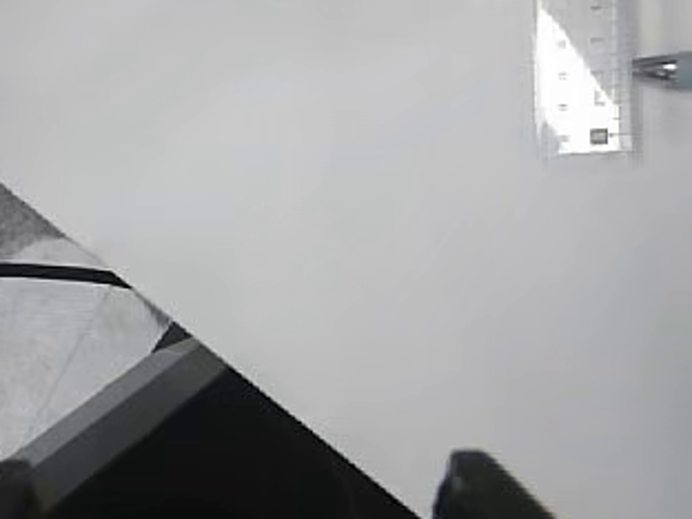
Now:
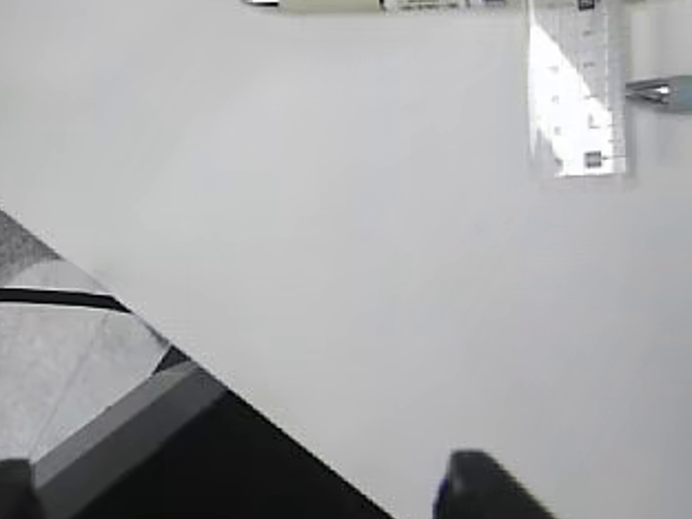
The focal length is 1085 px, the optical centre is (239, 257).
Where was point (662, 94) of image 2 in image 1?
[669, 70]
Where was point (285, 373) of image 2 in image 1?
[285, 350]
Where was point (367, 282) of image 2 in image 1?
[369, 259]
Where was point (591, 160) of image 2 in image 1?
[596, 138]
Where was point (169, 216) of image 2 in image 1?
[170, 191]
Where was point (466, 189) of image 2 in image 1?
[470, 166]
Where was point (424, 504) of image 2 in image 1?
[424, 482]
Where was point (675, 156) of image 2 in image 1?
[681, 133]
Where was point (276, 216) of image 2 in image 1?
[278, 192]
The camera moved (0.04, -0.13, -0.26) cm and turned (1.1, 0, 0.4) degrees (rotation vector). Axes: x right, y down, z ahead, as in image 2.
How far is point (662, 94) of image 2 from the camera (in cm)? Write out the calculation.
Same point in image 1: (669, 70)
Lens distortion: small
Corrected for the turn = (669, 70) rotated by (-1.1, 0, -0.4) degrees = (666, 88)
Disparity in y = 88 - 94 = -6 px, too small to triangulate
Depth ≈ 34.1 cm
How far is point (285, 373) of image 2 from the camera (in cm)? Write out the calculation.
Same point in image 1: (285, 350)
Lens distortion: small
Corrected for the turn = (285, 350) rotated by (-1.1, 0, -0.4) degrees = (286, 371)
Disparity in y = 371 - 373 = -2 px, too small to triangulate
Depth ≈ 39.7 cm
